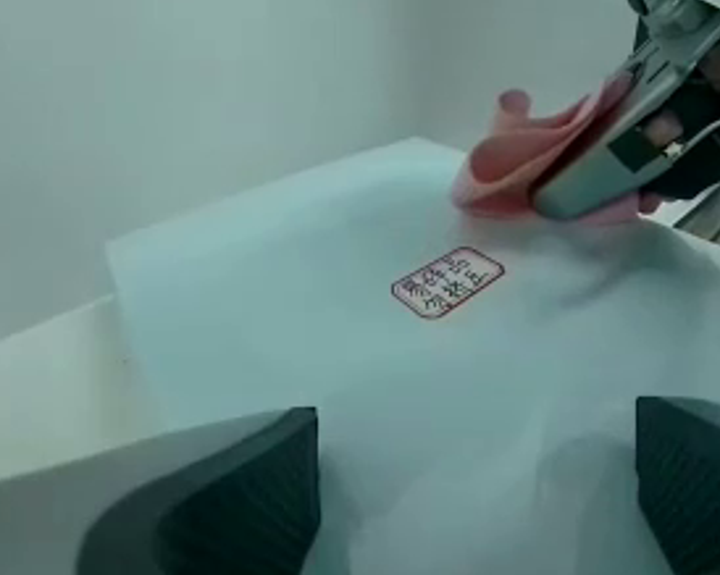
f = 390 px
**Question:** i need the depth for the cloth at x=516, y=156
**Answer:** 16.0 centimetres.

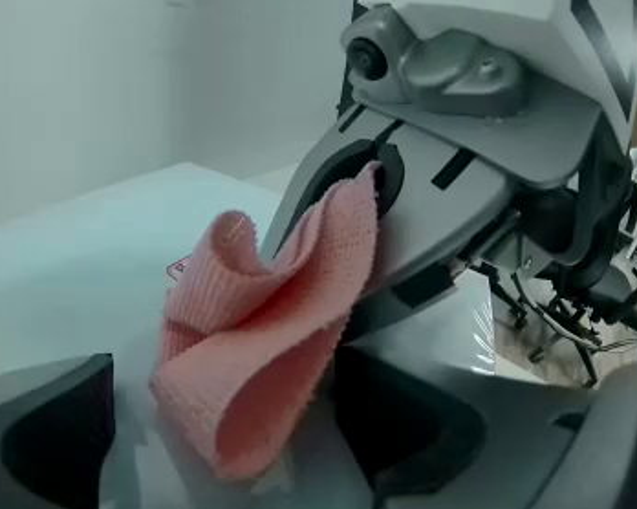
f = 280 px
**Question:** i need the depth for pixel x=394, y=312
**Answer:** 11.3 centimetres.

